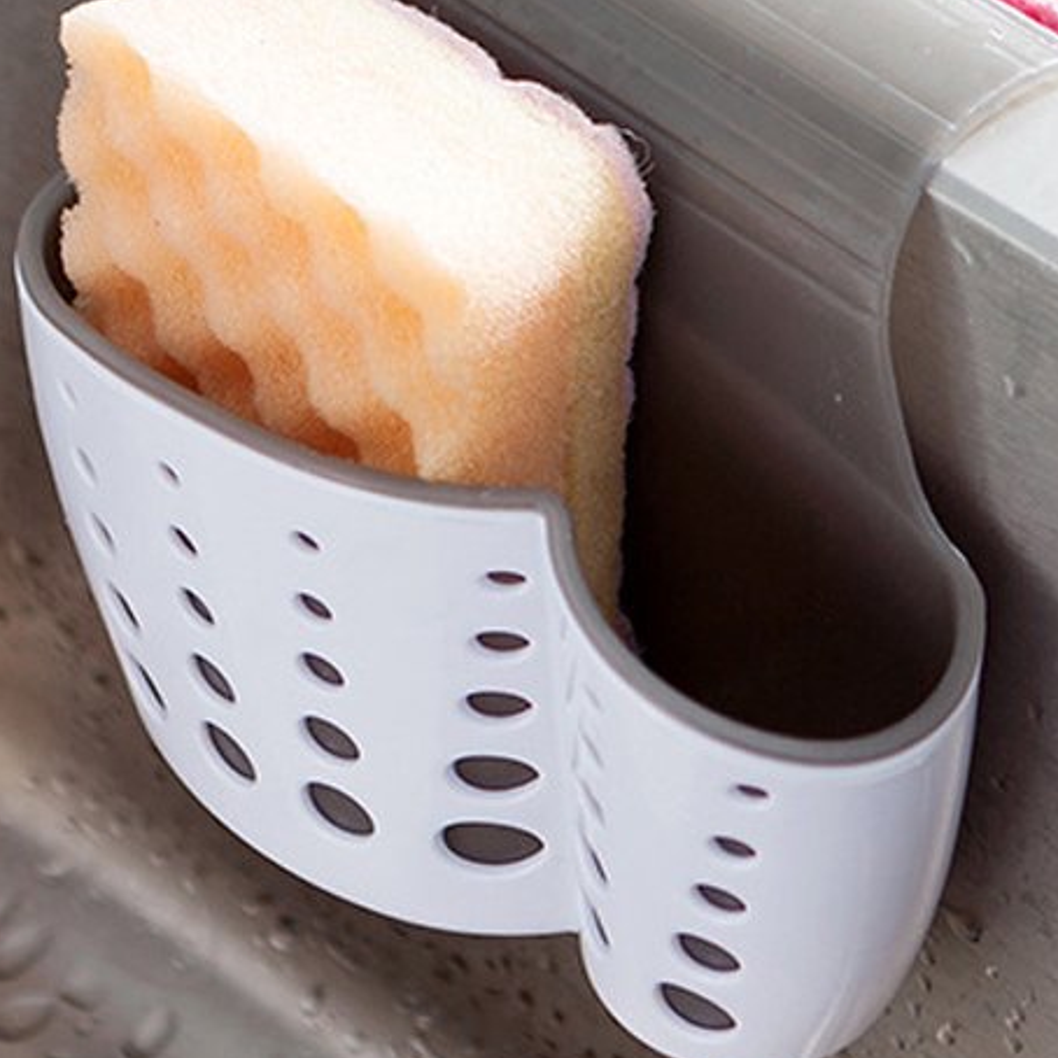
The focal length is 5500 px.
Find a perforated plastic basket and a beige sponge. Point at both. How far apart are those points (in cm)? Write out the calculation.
Perforated plastic basket: at (481, 721), depth ≈ 77.7 cm
Beige sponge: at (355, 229), depth ≈ 74.7 cm
Offset across the image ≈ 7.2 cm
Depth offset = 77.7 − 74.7 = 3.0 cm
Distance = √(offset across the image² + depth offset²) = √(7.2² + 3.0²) = 7.8 cm
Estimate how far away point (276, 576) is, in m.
0.774
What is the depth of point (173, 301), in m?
0.790
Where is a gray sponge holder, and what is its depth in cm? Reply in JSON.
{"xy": [735, 471], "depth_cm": 79.6}
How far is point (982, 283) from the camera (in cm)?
75.2
